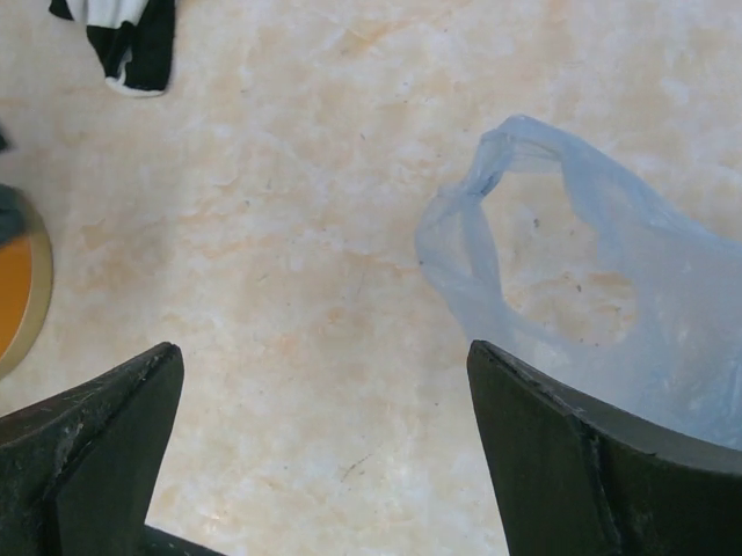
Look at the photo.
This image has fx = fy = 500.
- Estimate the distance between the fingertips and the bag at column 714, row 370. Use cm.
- 31.1 cm.
